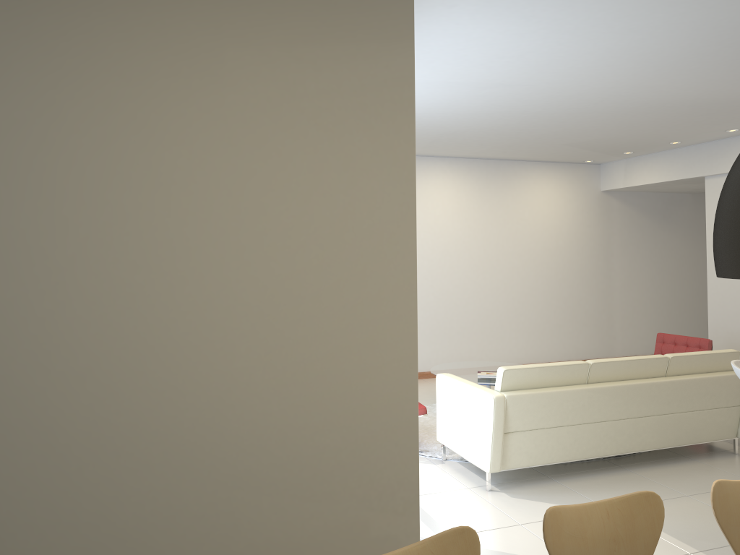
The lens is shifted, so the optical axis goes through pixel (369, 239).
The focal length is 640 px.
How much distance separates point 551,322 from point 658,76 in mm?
5347

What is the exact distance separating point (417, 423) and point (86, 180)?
1662 millimetres

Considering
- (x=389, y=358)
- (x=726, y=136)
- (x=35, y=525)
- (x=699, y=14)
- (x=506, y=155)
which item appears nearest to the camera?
(x=35, y=525)

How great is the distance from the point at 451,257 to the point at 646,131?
3137mm

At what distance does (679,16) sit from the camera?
387 centimetres

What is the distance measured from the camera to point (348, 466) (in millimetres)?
2660

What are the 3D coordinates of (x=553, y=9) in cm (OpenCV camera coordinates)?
(107, -135, 374)

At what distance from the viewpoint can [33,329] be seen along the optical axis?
2.29 metres

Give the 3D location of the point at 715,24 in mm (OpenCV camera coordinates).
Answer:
(2175, -1351, 4024)

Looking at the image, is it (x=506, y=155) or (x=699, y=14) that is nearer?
(x=699, y=14)

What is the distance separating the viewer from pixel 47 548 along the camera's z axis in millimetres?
2281

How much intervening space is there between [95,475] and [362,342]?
3.67 feet

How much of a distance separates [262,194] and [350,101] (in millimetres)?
547

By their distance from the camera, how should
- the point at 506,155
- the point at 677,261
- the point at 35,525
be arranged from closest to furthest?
the point at 35,525
the point at 506,155
the point at 677,261

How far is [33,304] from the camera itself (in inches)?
90.0

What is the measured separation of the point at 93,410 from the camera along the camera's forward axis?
2.34m

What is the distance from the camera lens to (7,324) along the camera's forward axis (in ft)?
7.40

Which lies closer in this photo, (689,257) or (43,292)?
(43,292)

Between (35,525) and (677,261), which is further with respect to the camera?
(677,261)

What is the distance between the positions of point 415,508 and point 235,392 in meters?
0.95

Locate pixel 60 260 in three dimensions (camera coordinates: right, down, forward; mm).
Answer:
(-1123, 75, 2319)

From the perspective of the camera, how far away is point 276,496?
256 centimetres

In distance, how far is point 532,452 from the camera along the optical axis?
483cm
